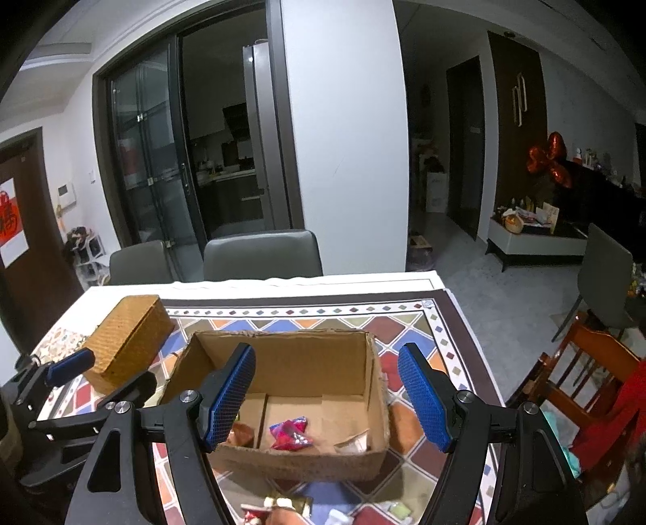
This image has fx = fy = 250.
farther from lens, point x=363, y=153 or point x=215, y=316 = point x=363, y=153
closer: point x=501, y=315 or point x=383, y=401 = point x=383, y=401
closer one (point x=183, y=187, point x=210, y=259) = point x=210, y=259
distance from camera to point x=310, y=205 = 132.4 cm
